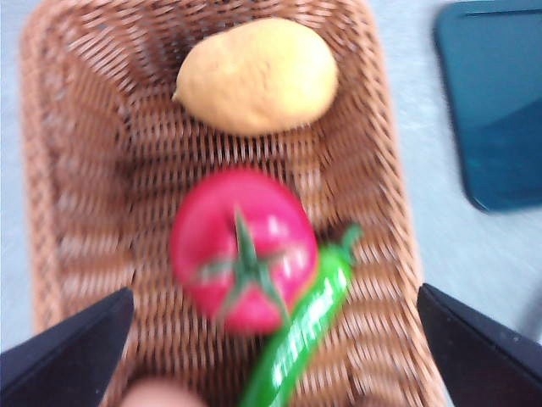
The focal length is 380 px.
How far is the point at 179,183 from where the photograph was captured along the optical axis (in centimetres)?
25.5

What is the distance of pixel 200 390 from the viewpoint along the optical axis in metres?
0.237

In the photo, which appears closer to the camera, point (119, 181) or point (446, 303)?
point (446, 303)

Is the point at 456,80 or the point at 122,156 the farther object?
the point at 456,80

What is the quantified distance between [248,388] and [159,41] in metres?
0.215

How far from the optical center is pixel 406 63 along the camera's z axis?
29.5cm

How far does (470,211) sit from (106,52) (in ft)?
0.881

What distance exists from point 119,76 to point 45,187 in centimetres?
9.3

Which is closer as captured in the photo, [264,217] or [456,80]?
[264,217]

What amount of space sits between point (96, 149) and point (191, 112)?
6.2cm

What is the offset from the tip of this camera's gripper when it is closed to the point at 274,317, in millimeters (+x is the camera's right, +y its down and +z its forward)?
(-2, 27, 68)

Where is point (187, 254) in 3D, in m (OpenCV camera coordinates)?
(-0.043, 0.024, 0.185)

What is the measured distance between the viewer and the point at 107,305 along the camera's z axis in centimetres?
10.8

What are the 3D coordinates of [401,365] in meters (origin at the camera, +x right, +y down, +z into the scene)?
(0.068, 0.088, 0.211)

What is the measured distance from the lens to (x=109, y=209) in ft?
0.762

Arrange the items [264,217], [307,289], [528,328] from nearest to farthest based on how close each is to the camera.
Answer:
[264,217] → [307,289] → [528,328]

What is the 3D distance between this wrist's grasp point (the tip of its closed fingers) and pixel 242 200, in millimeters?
70

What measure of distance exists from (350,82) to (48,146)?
17.2cm

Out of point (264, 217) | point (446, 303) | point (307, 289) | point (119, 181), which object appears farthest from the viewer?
point (119, 181)

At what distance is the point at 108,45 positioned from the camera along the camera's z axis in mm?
234

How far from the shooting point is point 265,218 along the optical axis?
0.184 m

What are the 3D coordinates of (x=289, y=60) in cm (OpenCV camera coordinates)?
(0.6, -7.7, 20.7)

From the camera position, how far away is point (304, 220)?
196 millimetres

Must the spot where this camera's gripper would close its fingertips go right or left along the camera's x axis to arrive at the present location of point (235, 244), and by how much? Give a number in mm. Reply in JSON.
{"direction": "left", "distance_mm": 21}

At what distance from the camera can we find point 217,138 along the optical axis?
0.261 m

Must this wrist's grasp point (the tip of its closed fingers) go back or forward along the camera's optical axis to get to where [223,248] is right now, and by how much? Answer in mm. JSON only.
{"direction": "forward", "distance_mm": 58}

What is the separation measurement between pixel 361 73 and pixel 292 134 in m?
0.062
